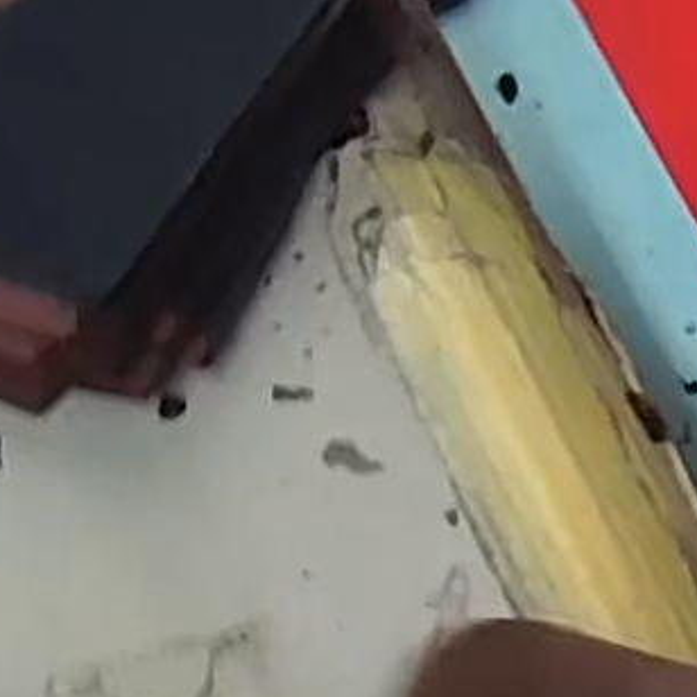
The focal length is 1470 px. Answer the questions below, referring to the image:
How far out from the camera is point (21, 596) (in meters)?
0.263

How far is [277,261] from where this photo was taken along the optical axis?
0.957ft

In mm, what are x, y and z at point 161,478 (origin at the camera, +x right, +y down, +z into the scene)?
(-35, 24, 273)

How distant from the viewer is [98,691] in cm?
25.5

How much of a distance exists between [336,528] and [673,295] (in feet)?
0.690

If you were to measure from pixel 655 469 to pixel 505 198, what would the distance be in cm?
6.7

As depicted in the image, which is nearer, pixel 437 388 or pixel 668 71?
pixel 437 388

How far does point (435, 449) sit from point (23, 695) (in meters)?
0.087

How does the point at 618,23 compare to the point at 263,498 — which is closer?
the point at 263,498

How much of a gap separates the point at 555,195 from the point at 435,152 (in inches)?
6.36

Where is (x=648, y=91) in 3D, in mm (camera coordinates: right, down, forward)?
(96, -81, 480)

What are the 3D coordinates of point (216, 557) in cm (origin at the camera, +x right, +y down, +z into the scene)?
(-2.4, 3.8, 26.6)

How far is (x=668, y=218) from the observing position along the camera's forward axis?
0.456 metres

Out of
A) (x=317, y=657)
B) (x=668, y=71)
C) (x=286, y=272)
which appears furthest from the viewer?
(x=668, y=71)

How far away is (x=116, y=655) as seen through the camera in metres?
0.258

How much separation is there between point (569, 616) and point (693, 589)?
0.084 ft

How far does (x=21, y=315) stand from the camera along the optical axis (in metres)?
0.254

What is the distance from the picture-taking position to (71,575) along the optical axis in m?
0.265

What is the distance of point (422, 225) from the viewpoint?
29.2 cm

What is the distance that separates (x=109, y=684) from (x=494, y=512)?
0.249 ft

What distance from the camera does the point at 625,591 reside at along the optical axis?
261 mm

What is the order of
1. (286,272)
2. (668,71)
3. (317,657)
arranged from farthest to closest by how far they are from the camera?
(668,71) > (286,272) > (317,657)
